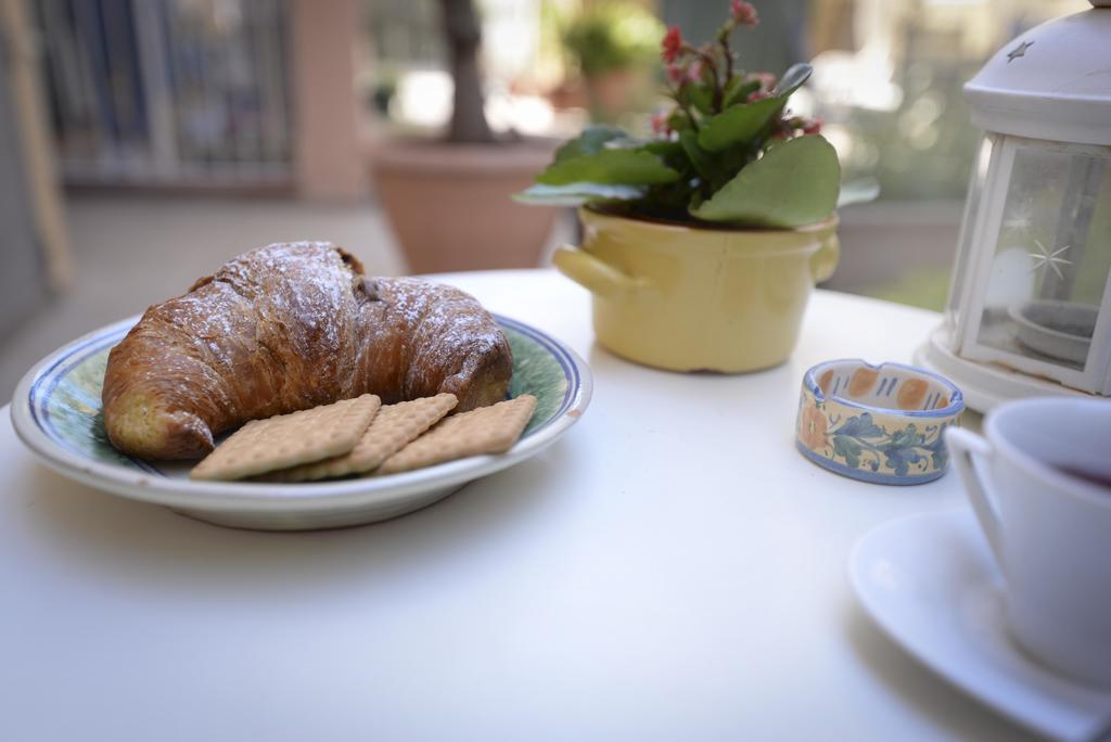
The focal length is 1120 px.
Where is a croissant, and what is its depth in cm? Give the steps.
Pixel: (293, 349)
Edge pixels: (106, 375), (494, 322)
Apparent span = √((494 - 106)² + (375 - 322)²) = 392 px
Real span ≈ 15.3 cm
Distance from the camera = focal length × real span / apparent span = 1120 × 15.3 / 392 = 43.7 cm
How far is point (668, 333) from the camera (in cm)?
51.4
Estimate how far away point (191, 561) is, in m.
0.368
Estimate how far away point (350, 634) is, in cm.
34.2
